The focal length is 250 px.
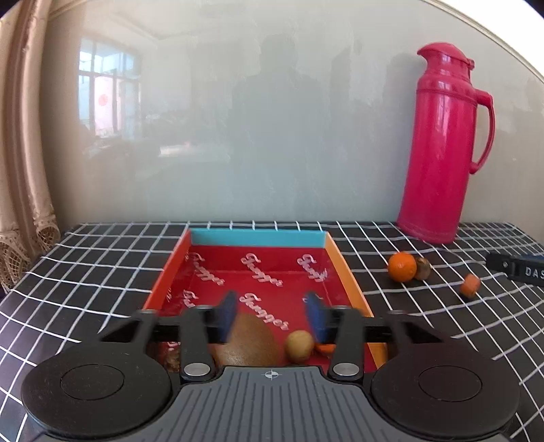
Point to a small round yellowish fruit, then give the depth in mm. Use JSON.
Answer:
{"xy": [299, 345], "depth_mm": 188}

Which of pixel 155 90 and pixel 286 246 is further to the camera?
pixel 155 90

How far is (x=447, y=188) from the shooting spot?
1.221ft

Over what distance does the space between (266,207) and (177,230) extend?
0.582 feet

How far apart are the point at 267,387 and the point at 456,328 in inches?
10.93

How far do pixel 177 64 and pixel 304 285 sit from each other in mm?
437

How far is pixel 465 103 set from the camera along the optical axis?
300mm

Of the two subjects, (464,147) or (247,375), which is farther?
(464,147)

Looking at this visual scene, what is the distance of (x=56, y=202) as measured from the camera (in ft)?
1.47

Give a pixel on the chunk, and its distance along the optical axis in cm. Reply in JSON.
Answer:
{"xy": [470, 286], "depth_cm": 25.3}

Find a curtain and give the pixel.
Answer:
(24, 170)

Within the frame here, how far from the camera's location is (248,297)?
10.74 inches

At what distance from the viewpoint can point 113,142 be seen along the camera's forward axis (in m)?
0.42

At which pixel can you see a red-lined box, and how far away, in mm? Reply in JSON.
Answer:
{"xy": [258, 238], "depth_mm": 300}

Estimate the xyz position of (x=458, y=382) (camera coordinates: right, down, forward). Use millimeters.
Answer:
(50, 39, 45)

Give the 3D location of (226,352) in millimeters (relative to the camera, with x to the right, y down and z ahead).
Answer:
(-31, 81, 159)

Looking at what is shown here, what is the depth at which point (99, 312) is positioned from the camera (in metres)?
0.22

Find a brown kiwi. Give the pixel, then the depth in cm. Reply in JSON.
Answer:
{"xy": [248, 343], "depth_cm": 16.3}

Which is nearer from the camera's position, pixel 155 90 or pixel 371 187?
pixel 155 90

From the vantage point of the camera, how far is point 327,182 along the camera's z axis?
0.48 m

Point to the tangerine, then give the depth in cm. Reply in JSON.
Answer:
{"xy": [402, 267], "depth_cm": 28.8}

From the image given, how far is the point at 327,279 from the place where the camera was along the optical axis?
287 mm

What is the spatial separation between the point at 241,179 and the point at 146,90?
0.27 m
